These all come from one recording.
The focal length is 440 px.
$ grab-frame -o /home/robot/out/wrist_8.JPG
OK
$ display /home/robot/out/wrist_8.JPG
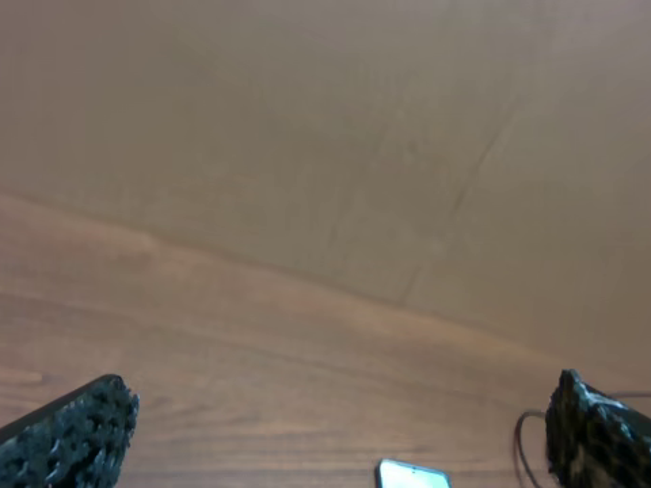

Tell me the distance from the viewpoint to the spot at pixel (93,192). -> about 57.4 cm
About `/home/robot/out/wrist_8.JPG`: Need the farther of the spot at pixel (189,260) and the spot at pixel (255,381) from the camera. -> the spot at pixel (189,260)
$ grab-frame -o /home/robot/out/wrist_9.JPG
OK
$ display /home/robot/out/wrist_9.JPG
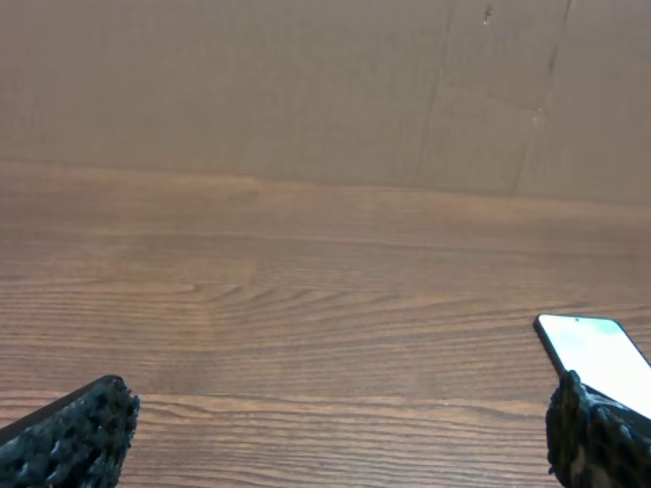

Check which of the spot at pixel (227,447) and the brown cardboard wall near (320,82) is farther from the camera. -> the brown cardboard wall near (320,82)
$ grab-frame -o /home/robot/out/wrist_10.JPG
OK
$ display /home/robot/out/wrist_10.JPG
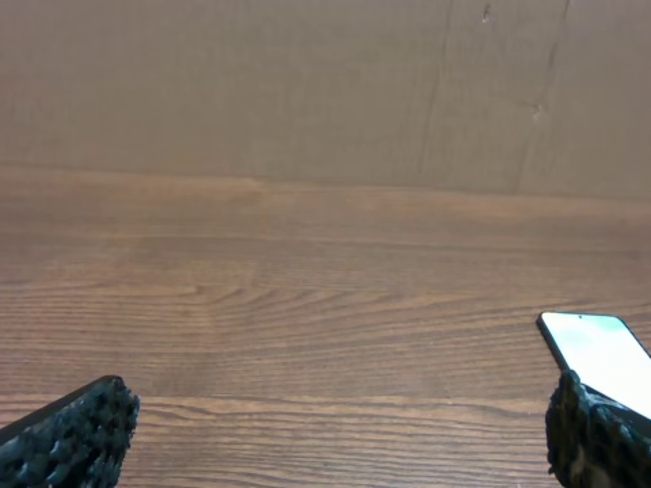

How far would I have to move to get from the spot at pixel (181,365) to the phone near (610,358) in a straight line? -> about 33.0 cm
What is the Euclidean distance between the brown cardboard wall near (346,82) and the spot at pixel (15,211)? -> about 41.1 cm
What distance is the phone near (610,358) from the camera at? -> about 33.5 cm
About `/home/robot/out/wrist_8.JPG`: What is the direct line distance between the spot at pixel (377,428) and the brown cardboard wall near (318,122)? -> about 36.2 cm
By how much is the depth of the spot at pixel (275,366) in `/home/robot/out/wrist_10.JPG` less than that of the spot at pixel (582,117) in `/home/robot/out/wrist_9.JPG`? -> 25.9 cm
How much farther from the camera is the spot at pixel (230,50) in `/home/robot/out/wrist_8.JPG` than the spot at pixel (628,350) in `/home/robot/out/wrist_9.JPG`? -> 15.8 cm
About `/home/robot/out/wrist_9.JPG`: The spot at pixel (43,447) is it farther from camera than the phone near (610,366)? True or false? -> false
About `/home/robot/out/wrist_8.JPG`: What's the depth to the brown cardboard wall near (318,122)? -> about 55.0 cm
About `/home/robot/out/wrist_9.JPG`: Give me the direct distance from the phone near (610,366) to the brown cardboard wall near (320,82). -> about 44.3 cm
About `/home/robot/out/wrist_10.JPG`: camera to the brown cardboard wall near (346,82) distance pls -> about 56.1 cm
